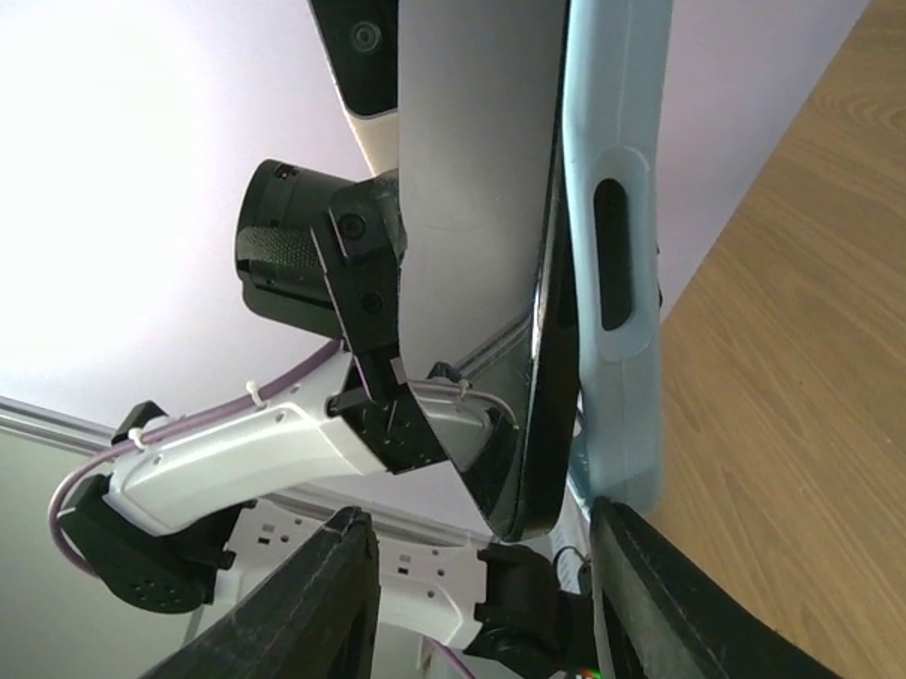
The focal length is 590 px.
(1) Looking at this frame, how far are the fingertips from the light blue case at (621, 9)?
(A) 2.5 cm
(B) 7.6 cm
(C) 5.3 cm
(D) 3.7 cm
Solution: (B) 7.6 cm
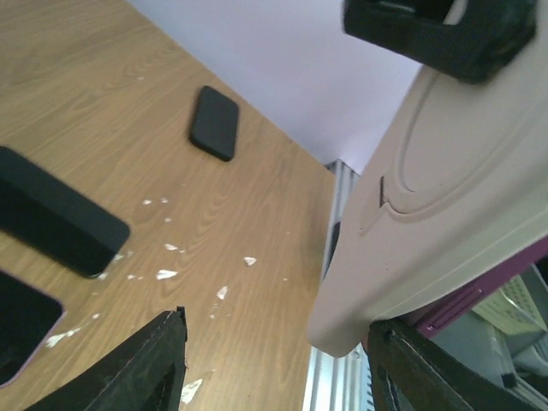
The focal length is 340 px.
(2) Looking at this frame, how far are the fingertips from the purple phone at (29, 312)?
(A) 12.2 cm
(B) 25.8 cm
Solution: (B) 25.8 cm
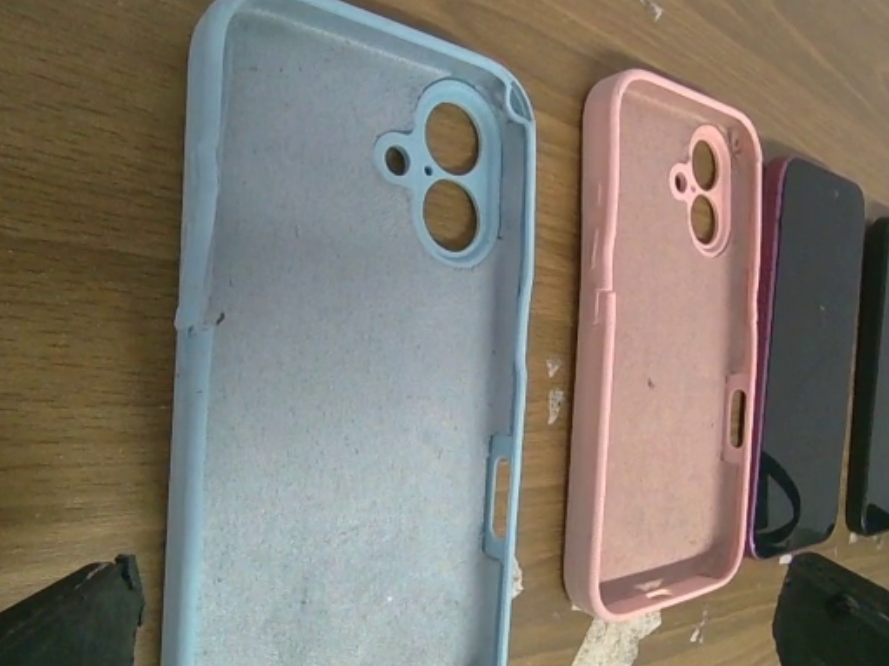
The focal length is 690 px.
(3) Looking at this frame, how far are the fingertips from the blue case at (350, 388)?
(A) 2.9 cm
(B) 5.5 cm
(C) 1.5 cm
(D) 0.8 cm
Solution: (B) 5.5 cm
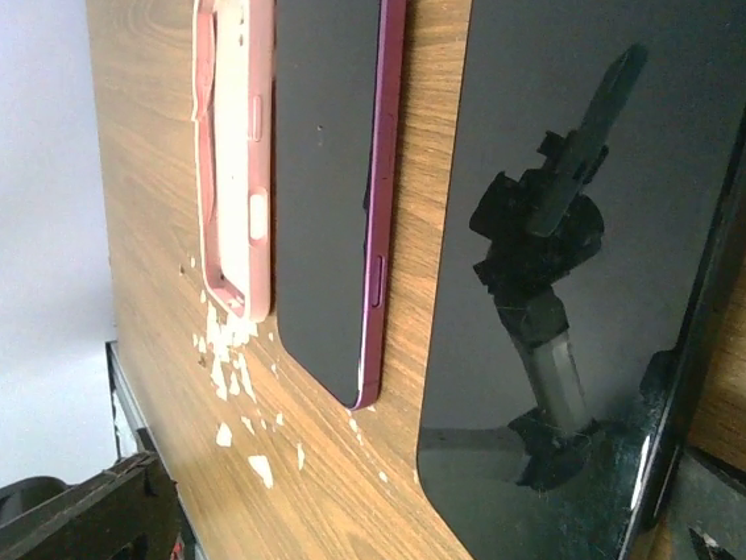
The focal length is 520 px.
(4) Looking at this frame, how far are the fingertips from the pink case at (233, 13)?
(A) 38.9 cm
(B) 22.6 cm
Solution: (B) 22.6 cm
